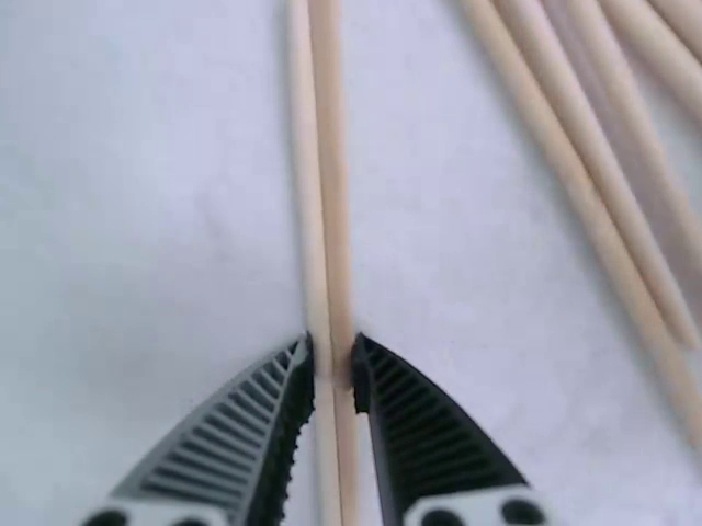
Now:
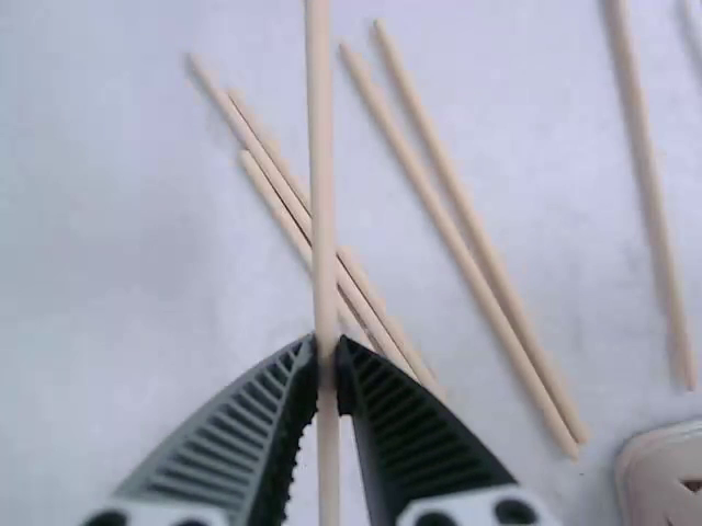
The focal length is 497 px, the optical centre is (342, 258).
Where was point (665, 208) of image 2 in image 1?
out of view
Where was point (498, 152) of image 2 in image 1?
out of view
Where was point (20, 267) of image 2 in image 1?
out of view
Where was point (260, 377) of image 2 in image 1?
on the gripper
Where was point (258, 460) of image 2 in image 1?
on the gripper
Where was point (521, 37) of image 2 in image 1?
out of view
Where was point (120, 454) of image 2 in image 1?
[157, 438]
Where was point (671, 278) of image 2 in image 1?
out of view
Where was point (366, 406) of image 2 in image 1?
on the gripper
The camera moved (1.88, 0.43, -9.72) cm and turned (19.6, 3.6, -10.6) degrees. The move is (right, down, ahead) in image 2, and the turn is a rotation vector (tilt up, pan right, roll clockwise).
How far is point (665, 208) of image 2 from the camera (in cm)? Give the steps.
Same point in image 1: out of view, so can't triangulate
Estimated depth ≈ 20.8 cm
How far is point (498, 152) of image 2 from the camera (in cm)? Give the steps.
Same point in image 1: out of view, so can't triangulate
Estimated depth ≈ 20.9 cm
